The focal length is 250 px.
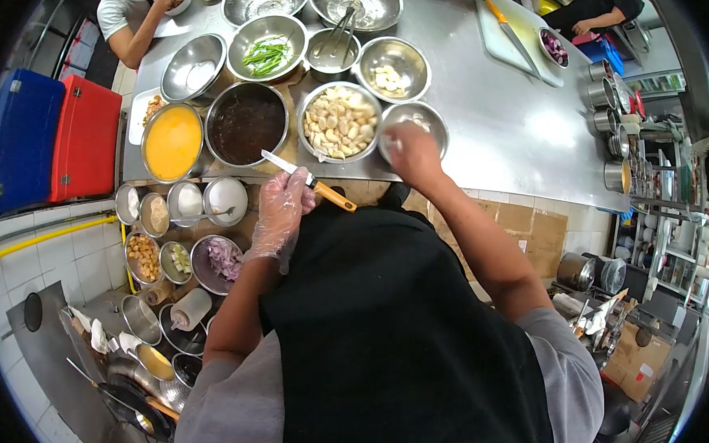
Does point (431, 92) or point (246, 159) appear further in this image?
point (431, 92)

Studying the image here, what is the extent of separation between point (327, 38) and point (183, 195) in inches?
21.37

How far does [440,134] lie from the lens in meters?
0.56

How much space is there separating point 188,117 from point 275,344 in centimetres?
50.8

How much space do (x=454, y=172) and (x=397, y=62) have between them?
320 millimetres

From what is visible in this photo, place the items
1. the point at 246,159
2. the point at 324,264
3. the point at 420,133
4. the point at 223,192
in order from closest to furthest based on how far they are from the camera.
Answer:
the point at 324,264, the point at 420,133, the point at 246,159, the point at 223,192

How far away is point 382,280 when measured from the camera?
1.052 ft

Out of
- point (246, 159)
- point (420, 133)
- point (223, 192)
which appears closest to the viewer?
point (420, 133)

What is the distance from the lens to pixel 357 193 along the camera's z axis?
1.46 m

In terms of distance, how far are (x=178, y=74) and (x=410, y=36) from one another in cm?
60.3

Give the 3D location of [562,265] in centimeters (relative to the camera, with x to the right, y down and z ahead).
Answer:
(207.5, 44.0, 183.0)

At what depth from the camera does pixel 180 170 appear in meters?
0.43

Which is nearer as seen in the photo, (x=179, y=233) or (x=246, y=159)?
(x=246, y=159)

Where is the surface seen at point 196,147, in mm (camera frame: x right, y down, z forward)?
(-325, -153, 424)

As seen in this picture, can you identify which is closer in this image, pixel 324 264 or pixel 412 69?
pixel 324 264

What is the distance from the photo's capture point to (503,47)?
553 millimetres

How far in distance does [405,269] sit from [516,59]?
791 millimetres

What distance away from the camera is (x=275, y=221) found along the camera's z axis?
0.38 meters

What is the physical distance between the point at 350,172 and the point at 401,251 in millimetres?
317

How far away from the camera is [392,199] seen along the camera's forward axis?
1.44m

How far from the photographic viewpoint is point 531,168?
66.1 centimetres

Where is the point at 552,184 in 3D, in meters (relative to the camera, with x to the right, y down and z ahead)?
(0.701, -0.130, 0.679)

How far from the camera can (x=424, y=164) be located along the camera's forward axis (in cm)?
41.6
